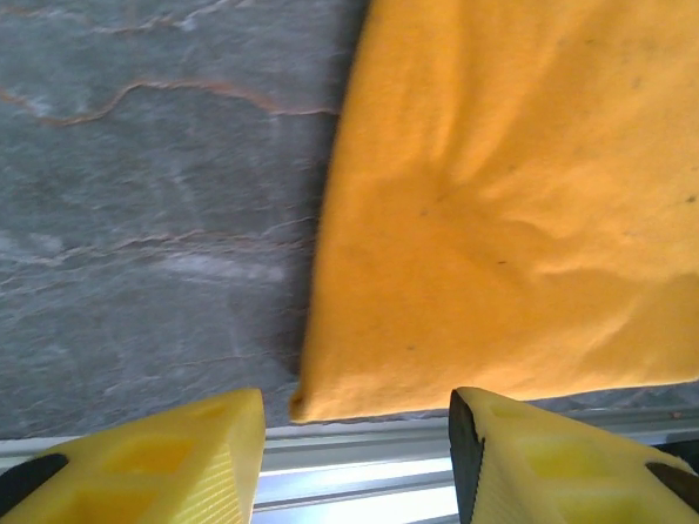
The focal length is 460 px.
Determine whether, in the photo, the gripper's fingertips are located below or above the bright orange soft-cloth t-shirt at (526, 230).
Below.
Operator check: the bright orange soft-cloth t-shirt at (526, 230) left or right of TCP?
Right.
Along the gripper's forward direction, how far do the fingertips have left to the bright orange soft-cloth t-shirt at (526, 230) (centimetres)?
~8.2 cm.
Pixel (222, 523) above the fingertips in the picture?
No.
